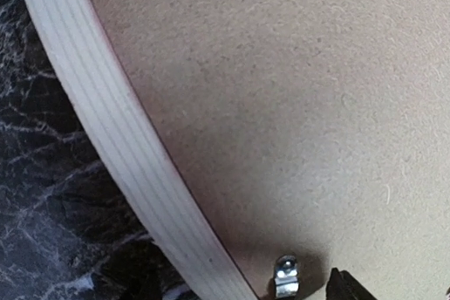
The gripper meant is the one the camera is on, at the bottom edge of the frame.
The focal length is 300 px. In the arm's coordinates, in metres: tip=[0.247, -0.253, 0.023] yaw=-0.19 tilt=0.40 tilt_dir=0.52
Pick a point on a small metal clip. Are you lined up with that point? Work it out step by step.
Small metal clip: pixel (286, 276)
Going straight down, the gripper lands at: (244, 289)
Offset right in the image ≈ 0.016 m
Offset up in the image ≈ 0.000 m
Image right, in the arm's axes = (cos(yaw), sin(yaw)) = (cos(-0.19), sin(-0.19)) = (0.982, -0.189)
Image up, in the arm's axes = (-sin(yaw), cos(yaw)) = (0.189, 0.982)
Move = offset right × image right + offset up × image up = 0.016 × (0.982, -0.189) + 0.000 × (0.189, 0.982) = (0.016, -0.003) m
Target = tip + move = (0.247, -0.253) + (0.016, -0.003) = (0.263, -0.256) m
Distance to move = √(0.016² + (-0.003)²) = 0.016 m
Lined up (within 0.02 m)? 0.016 < 0.02, so yes
